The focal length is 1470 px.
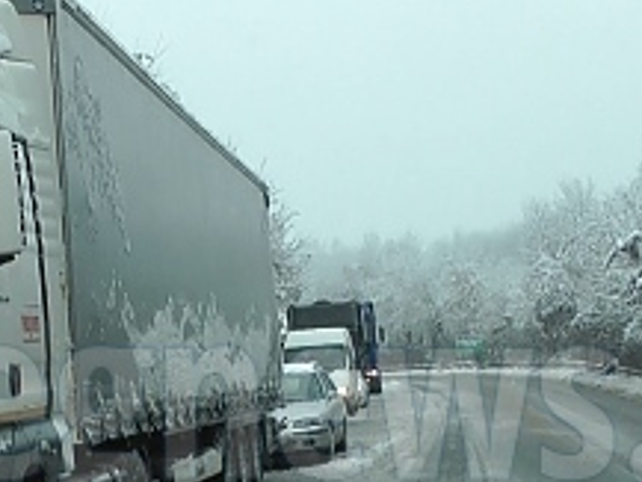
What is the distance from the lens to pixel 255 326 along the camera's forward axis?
18.4 meters

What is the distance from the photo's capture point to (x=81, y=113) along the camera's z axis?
976cm

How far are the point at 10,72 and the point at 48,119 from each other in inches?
16.8

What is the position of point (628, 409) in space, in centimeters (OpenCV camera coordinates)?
(817, 454, 4030)

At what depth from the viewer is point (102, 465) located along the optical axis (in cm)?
983

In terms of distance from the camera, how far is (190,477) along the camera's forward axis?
13435mm

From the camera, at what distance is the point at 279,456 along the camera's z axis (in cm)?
2328

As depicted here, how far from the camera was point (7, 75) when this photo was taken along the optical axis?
874 cm

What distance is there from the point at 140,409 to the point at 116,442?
0.62m

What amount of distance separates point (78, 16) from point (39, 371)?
8.87ft

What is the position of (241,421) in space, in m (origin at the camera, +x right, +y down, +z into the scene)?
(-0.90, 2.04, 16.52)

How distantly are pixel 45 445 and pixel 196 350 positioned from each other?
5636 mm

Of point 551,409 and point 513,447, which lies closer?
point 513,447

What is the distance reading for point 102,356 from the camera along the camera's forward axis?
32.2ft

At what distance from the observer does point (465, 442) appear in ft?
87.0

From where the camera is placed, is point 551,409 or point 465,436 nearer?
point 465,436

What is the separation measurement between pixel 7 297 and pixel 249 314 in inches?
399

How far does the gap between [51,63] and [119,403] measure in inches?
99.4

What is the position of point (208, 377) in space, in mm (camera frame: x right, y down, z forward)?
(-1105, 1337, 14373)

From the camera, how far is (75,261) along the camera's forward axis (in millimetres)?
9221
